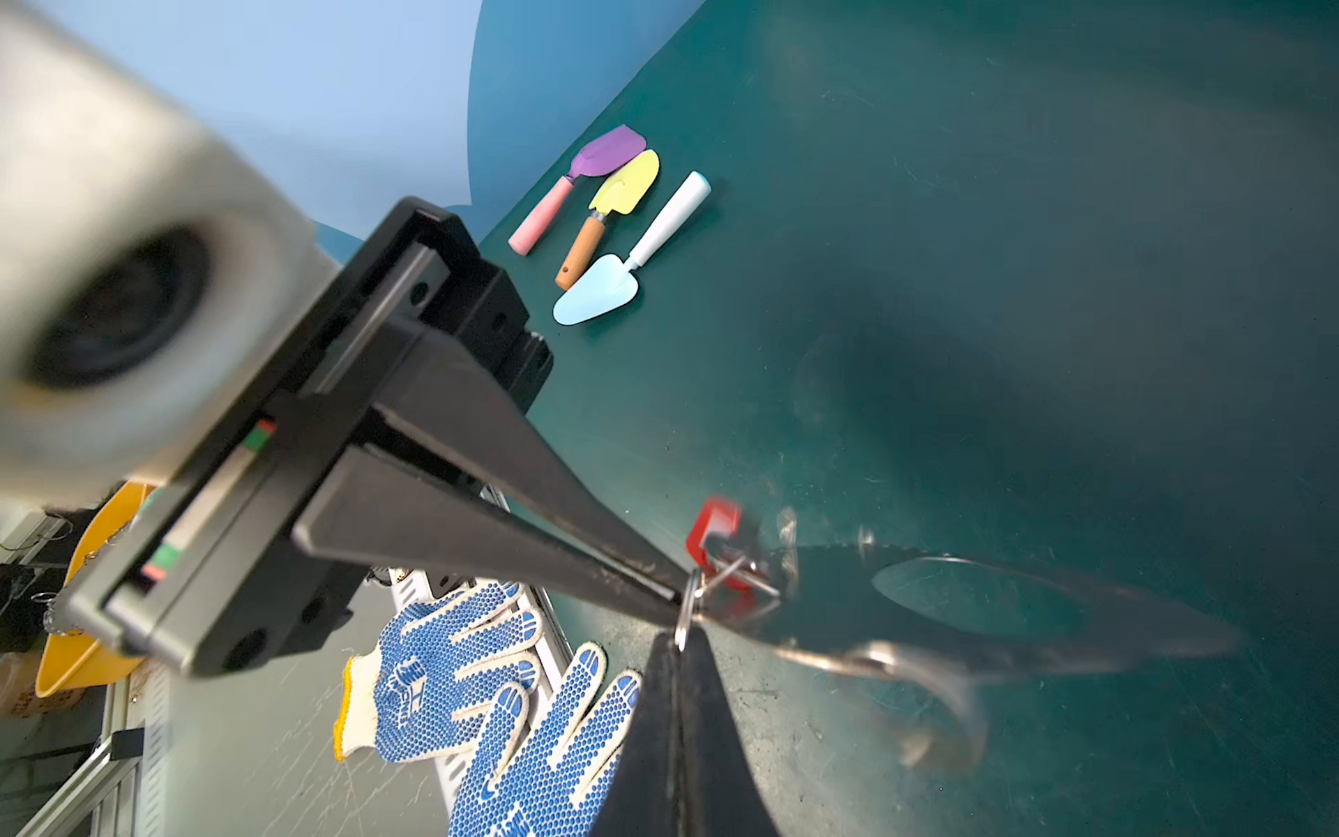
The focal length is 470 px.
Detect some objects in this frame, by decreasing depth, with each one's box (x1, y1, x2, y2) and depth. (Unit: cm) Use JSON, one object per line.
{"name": "purple spatula", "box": [508, 125, 647, 255], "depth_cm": 57.7}
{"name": "yellow spatula", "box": [556, 150, 659, 290], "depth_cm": 54.0}
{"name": "blue white glove", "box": [334, 581, 543, 762], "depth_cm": 40.4}
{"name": "blue white glove", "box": [448, 643, 640, 837], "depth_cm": 33.2}

